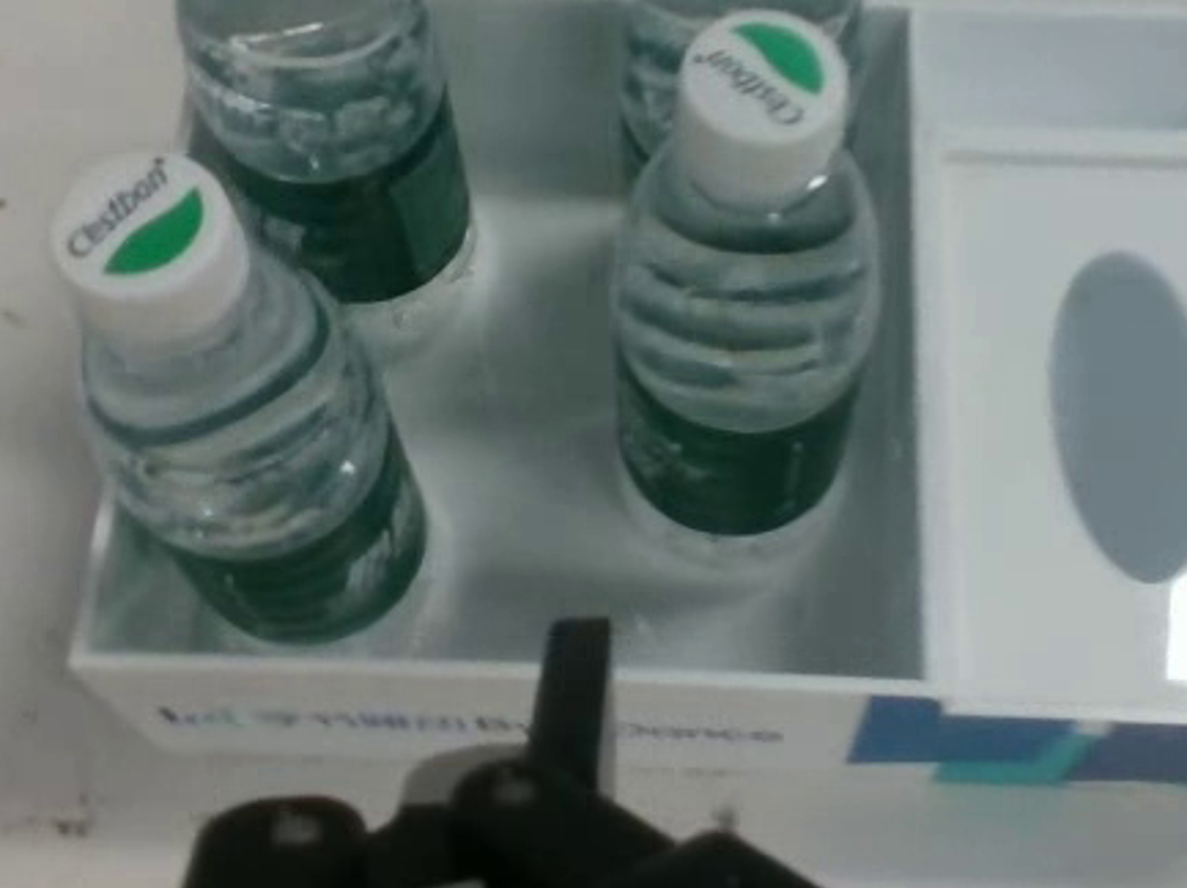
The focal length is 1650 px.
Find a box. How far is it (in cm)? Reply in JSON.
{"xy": [985, 607], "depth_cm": 37.9}
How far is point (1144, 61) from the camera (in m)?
0.470
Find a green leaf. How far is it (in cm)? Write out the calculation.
Pixel: (157, 242)
Edges: (114, 272), (202, 212)
Size in pixels = √((202 − 114)² + (272 − 212)²) = 107 px
True size ≈ 1.8 cm
Depth = focal length × true size ÷ size in pixels = 1650 × 1.8 ÷ 107 = 27.8 cm
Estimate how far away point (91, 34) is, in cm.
54.5
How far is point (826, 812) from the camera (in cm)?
43.3
